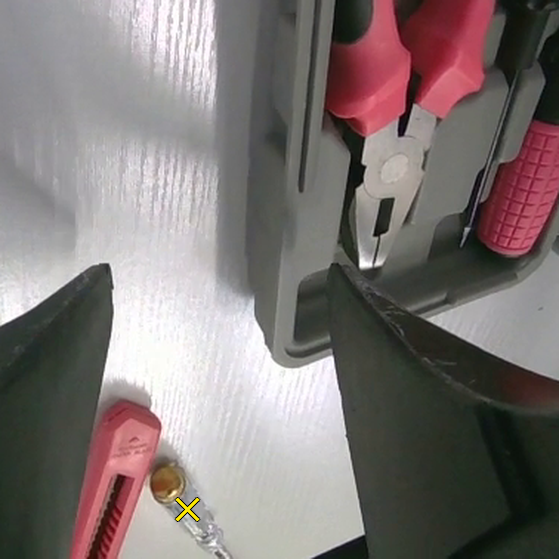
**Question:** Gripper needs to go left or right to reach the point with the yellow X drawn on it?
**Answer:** Left

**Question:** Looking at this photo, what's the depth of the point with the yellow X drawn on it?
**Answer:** 9.8 in

